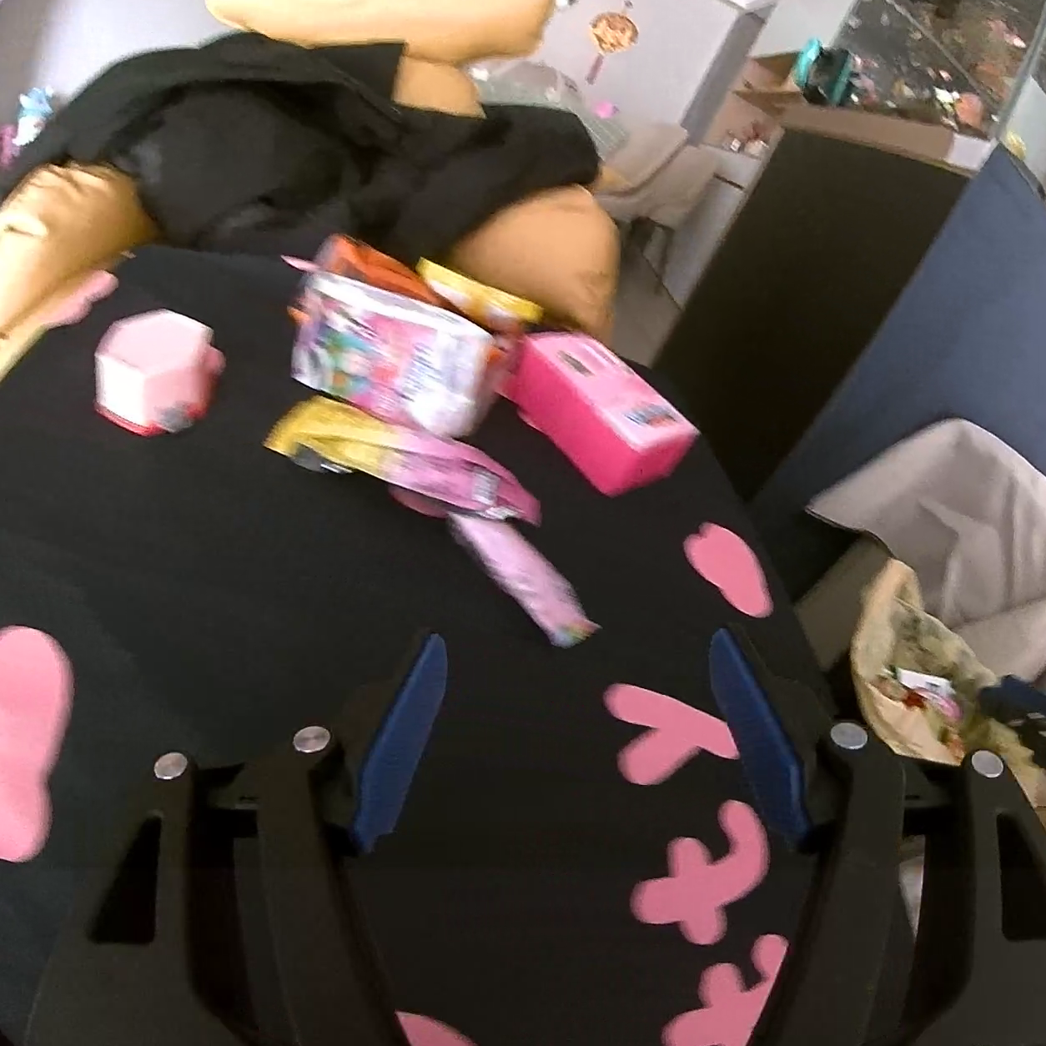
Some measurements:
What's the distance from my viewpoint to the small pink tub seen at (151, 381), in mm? Estimated at 175 millimeters.
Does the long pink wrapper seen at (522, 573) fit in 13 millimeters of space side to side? No.
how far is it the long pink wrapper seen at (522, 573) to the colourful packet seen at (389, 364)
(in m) Estimated: 0.127 meters.
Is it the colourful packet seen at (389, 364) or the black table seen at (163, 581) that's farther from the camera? The colourful packet, I'd say.
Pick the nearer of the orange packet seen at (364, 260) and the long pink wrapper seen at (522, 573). The long pink wrapper is closest.
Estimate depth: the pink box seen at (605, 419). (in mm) 301 millimeters or so.
